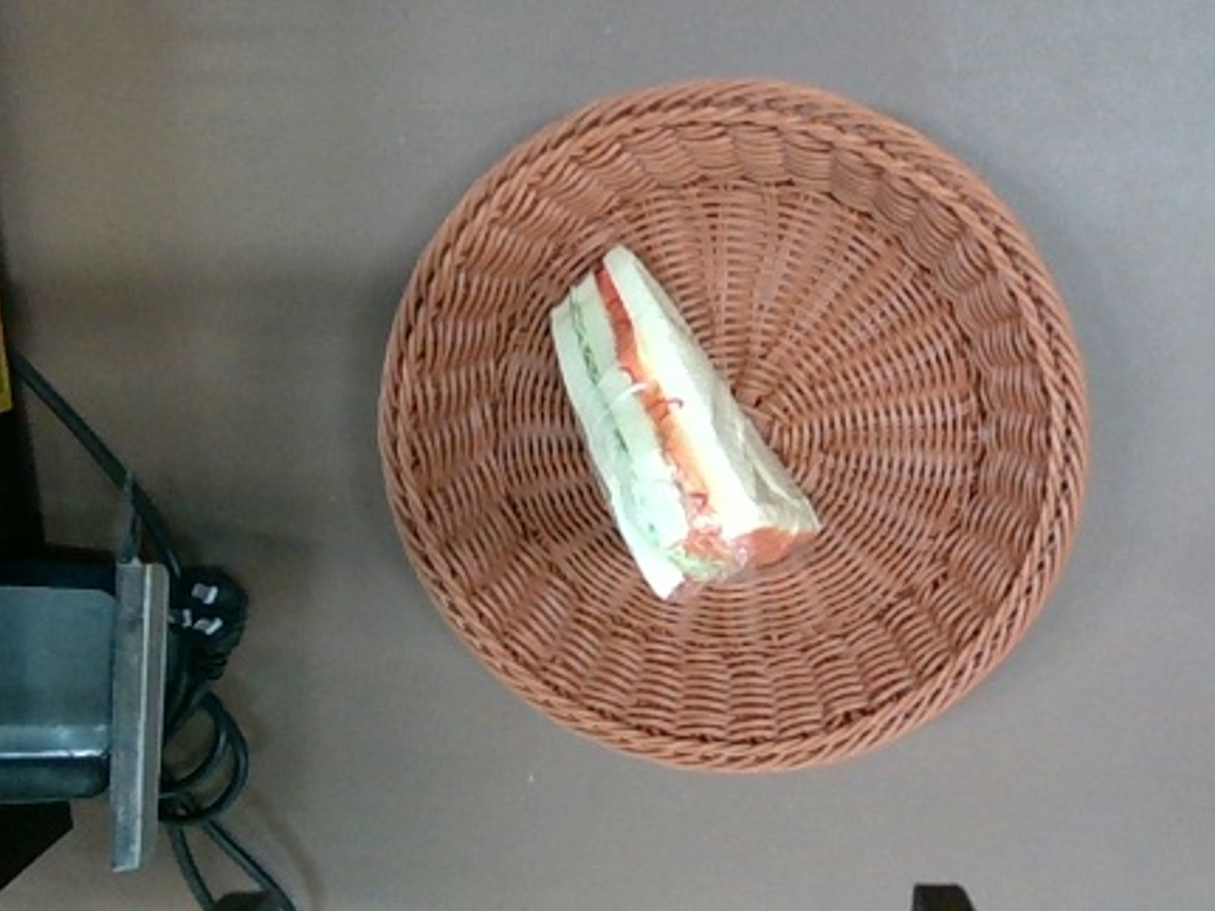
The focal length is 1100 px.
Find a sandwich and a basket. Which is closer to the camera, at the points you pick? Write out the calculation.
Sandwich: at (675, 432), depth ≈ 40.5 cm
Basket: at (971, 291), depth ≈ 45.5 cm
Depths: 40.5 < 45.5
Closer to the camera: sandwich
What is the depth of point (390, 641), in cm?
54.7
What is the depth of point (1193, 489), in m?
0.498
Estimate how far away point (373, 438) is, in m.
0.520
